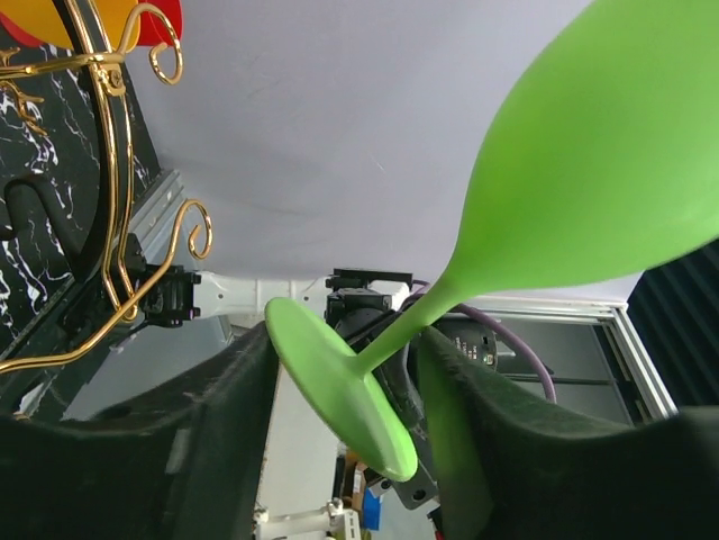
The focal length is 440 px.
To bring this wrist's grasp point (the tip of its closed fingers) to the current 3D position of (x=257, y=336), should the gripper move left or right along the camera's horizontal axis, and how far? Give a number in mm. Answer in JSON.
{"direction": "left", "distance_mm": 24}

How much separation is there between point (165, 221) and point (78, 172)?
0.786 ft

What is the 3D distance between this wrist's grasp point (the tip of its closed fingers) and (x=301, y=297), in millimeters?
487

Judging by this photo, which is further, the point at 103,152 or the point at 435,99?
the point at 435,99

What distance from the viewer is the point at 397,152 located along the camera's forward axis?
761 mm

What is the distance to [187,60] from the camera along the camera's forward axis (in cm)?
69.4

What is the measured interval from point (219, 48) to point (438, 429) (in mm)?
732

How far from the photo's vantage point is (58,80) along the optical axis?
542mm

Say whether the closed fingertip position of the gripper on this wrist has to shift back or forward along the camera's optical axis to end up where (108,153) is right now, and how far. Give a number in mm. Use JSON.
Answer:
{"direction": "forward", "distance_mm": 57}

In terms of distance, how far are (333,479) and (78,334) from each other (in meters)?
1.968

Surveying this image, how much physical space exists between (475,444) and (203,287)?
1.917 ft

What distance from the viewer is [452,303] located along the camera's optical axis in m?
0.142

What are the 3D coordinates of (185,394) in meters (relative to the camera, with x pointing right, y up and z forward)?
(-0.031, -0.023, 0.082)

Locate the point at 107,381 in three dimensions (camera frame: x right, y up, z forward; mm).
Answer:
(-371, -166, 663)

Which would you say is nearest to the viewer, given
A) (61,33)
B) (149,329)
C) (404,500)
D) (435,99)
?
(404,500)

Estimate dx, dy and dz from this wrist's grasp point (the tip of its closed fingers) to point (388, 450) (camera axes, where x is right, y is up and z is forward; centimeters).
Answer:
(1.2, -3.2, -2.2)

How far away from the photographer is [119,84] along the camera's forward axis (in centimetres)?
20.0

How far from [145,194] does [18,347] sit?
13.31 inches

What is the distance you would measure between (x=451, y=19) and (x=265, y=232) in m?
0.516

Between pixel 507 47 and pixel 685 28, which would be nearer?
pixel 685 28

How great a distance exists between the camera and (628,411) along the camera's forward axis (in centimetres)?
299.2

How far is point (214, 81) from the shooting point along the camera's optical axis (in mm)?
714

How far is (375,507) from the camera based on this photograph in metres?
2.309

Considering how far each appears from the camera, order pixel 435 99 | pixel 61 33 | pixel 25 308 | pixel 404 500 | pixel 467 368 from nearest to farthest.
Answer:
pixel 467 368
pixel 404 500
pixel 61 33
pixel 25 308
pixel 435 99

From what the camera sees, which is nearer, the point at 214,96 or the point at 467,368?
the point at 467,368

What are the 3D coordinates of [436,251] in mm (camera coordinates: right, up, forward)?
(173, 44, 897)

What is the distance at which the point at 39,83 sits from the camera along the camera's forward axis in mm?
514
